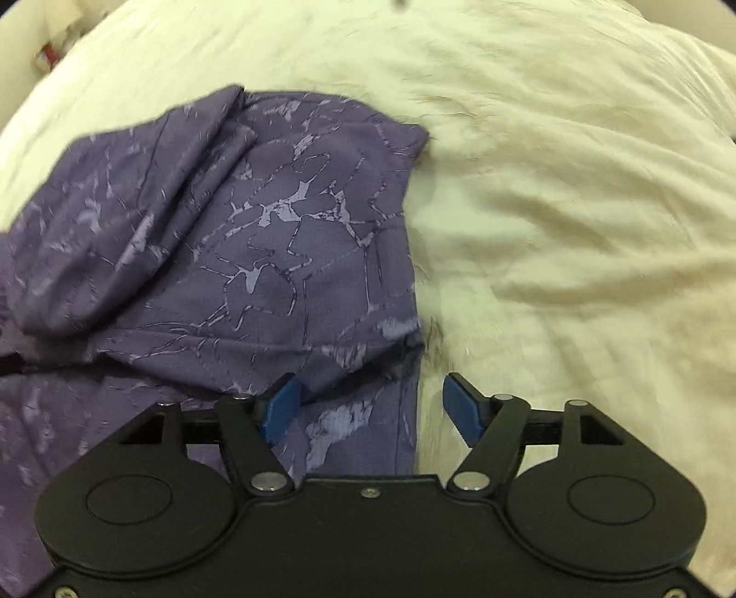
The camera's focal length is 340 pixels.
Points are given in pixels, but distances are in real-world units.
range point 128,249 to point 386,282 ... 13.7 centimetres
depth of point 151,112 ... 26.9 centimetres
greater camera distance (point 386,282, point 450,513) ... point 386,282
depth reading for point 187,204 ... 17.0 centimetres
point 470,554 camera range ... 4.0 centimetres
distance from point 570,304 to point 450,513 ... 14.3 centimetres
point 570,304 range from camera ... 15.6 centimetres
